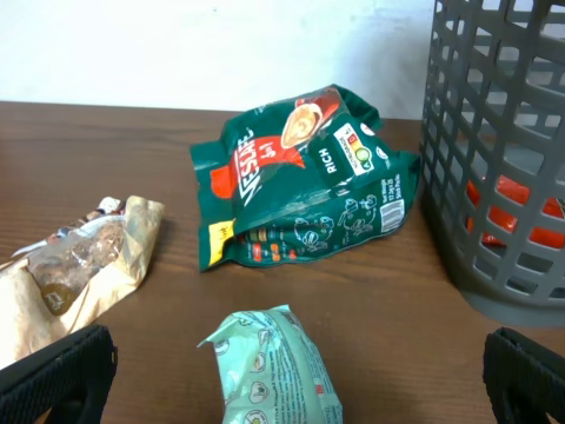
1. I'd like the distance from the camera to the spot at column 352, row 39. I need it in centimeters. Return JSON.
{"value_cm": 53.7}
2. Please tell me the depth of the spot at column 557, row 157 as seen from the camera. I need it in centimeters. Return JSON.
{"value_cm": 18.5}
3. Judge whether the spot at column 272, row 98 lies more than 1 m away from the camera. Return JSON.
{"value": false}
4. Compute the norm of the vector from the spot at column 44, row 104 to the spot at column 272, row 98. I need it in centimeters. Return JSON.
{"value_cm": 37.7}
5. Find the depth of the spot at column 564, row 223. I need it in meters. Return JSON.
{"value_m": 0.206}
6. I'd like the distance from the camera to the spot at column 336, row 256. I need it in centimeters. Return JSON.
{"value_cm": 35.0}
